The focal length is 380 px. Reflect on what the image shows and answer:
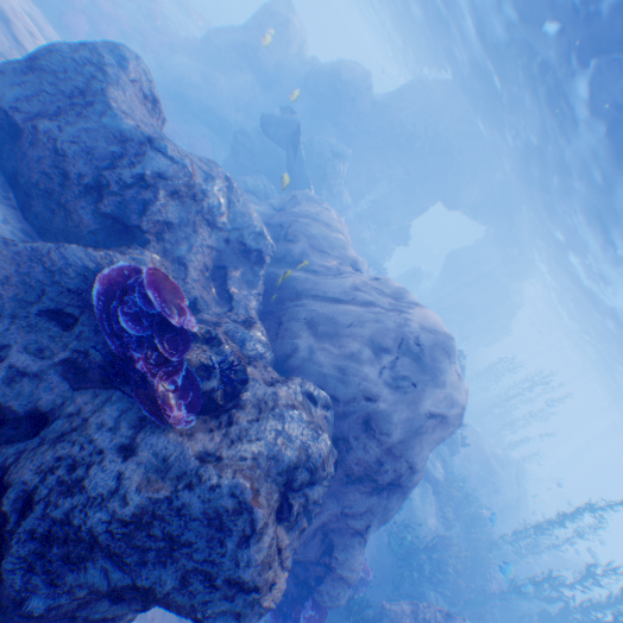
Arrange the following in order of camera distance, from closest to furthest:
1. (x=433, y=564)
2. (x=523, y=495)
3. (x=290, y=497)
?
(x=290, y=497) → (x=433, y=564) → (x=523, y=495)

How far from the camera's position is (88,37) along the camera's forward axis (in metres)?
20.5

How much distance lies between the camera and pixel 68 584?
3382 millimetres

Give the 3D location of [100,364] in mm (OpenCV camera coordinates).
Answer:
(-2354, 613, 4417)

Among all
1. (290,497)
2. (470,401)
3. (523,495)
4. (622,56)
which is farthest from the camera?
(470,401)

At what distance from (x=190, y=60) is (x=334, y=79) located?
9.12m

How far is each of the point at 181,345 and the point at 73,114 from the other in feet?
15.9

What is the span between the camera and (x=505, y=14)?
14139mm

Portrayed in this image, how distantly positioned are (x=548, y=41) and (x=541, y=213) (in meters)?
14.3

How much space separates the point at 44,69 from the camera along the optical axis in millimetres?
7413

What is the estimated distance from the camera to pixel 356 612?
31.9 ft

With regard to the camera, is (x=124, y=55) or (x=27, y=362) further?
(x=124, y=55)

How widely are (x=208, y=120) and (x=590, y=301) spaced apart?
2797 cm

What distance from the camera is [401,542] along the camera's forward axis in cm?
1237

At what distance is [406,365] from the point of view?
7978mm

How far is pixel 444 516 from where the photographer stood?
51.0 ft

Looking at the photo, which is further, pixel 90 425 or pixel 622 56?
pixel 622 56

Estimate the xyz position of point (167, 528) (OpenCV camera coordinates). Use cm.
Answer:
(-143, 218, 377)

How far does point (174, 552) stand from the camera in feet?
12.3

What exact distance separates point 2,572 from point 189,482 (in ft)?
5.18

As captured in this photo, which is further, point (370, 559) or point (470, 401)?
point (470, 401)

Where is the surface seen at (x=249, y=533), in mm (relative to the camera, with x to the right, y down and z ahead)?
(-683, 2470, 4113)

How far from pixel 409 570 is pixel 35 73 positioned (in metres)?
16.2
